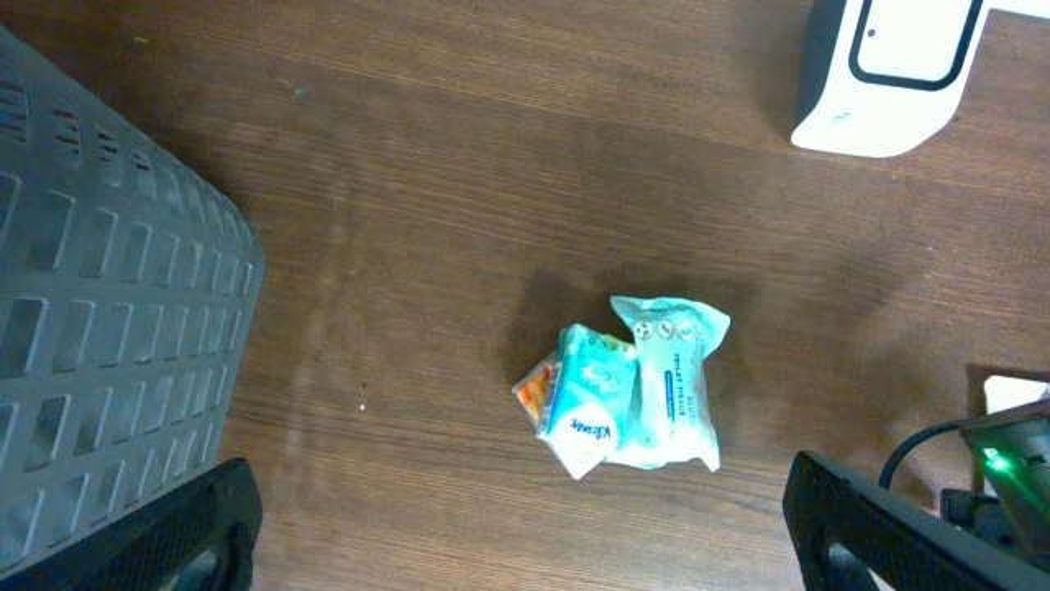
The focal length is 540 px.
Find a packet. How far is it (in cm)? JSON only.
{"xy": [680, 327], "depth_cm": 35.1}
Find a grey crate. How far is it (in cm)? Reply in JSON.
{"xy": [133, 253], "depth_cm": 22.9}
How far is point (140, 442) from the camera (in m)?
0.266
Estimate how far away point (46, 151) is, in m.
0.178
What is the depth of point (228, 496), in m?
0.087
